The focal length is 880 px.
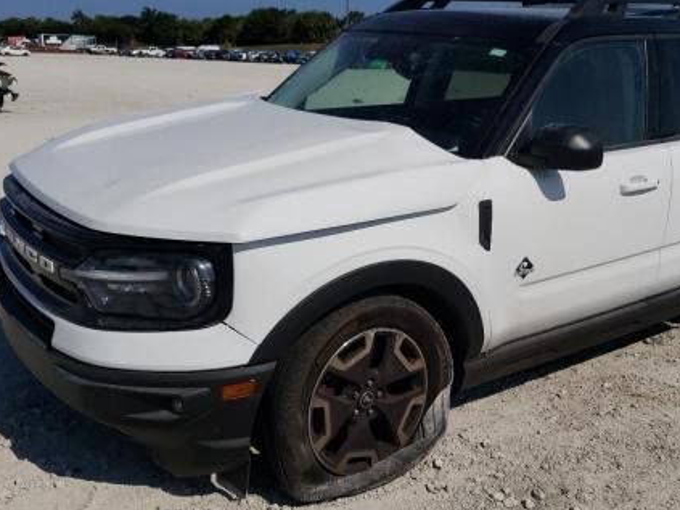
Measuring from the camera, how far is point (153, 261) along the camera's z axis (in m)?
2.89

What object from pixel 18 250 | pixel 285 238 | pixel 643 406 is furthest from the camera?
pixel 643 406

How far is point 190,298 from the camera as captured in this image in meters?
2.89

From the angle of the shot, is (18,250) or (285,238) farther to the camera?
(18,250)

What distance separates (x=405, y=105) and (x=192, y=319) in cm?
161

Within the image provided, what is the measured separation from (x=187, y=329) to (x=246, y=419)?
0.38 meters

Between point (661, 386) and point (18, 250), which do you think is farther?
point (661, 386)

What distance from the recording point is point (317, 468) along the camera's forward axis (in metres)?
3.25

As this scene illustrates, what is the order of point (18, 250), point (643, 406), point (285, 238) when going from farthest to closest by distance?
point (643, 406) > point (18, 250) > point (285, 238)

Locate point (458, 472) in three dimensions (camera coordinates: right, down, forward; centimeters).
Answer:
(48, 88, 354)

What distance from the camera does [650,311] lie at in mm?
4282

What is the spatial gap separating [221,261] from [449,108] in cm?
143

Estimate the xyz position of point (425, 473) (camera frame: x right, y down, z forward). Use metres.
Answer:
(0.34, 0.88, 3.54)

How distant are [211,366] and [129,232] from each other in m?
0.50

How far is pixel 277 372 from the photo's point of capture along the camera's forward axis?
303cm

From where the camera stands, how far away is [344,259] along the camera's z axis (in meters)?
3.04

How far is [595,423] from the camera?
13.0 ft

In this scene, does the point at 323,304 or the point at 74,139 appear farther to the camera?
the point at 74,139

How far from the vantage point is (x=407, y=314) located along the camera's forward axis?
3.27 metres

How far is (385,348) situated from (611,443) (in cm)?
125

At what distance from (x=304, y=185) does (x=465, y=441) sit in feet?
4.71

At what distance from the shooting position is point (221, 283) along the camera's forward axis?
9.42 feet

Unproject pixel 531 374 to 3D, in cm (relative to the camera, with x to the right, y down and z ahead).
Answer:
(99, 62, 451)
